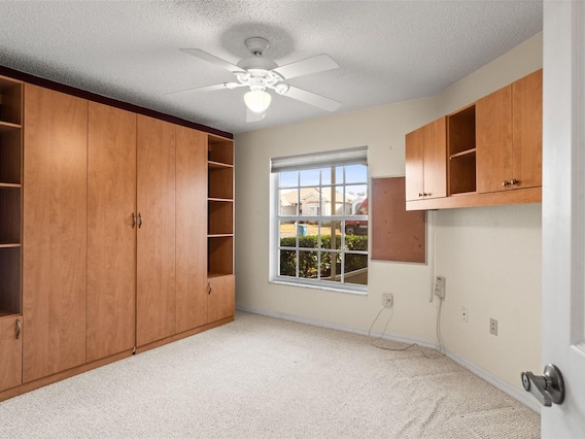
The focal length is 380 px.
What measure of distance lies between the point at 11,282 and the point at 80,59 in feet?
5.64

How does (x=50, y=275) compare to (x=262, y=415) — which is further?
(x=50, y=275)

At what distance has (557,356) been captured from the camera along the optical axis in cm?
79

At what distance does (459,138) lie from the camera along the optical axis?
9.31ft

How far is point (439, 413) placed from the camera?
7.94 ft

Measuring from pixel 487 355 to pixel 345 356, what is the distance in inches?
45.4

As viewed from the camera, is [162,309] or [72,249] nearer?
[72,249]

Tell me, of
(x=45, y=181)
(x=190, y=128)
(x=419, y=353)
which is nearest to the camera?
(x=45, y=181)

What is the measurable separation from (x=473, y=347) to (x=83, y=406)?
114 inches

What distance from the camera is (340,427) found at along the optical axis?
7.50ft

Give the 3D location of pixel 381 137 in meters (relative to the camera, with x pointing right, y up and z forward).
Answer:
(0.92, 0.85, 3.95)

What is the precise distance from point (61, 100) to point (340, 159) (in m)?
2.67

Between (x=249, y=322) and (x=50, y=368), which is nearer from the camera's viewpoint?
(x=50, y=368)

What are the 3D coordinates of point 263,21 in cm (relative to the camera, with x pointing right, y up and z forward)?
(-17, 116, 226)

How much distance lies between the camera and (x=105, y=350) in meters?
3.28

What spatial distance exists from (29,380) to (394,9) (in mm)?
3463

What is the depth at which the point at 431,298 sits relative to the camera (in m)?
3.63

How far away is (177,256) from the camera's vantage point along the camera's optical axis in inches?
154

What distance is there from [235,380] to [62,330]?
140cm

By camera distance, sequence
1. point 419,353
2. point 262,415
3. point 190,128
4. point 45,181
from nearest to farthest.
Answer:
point 262,415
point 45,181
point 419,353
point 190,128

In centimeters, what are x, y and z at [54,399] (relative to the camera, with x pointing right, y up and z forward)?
(-164, -124, 267)

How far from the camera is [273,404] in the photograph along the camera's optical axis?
2.57 m

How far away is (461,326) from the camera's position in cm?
322
